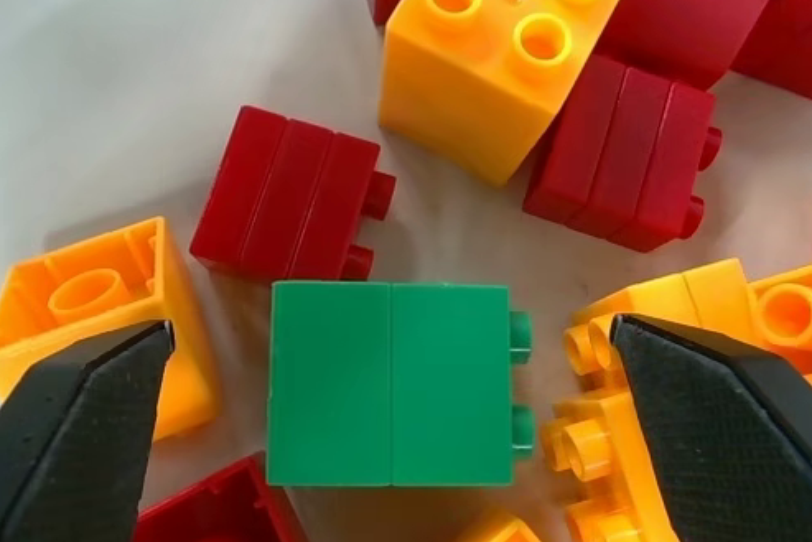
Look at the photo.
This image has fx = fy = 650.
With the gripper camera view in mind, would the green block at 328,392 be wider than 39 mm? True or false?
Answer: false
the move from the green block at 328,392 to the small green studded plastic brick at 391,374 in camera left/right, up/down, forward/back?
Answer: 10 mm right / 3 mm up / 0 mm forward
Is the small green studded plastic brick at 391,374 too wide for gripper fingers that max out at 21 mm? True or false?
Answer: true
